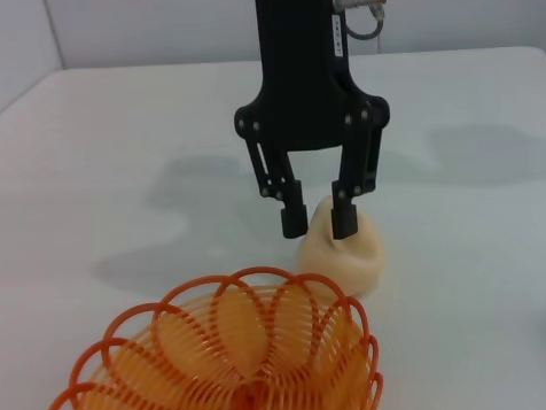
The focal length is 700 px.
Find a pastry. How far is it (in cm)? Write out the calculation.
Position in the image: (352, 256)
Endpoints: (307, 232), (384, 268)
Size in pixels = sqrt((384 - 307)^2 + (268 - 232)^2) = 85 px
Physical size ≈ 5.4 cm
Depth = focal length * physical size / size in pixels = 700 * 5.4 / 85 = 44.5 cm
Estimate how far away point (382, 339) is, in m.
0.391
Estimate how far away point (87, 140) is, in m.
0.660
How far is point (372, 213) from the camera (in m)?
0.515
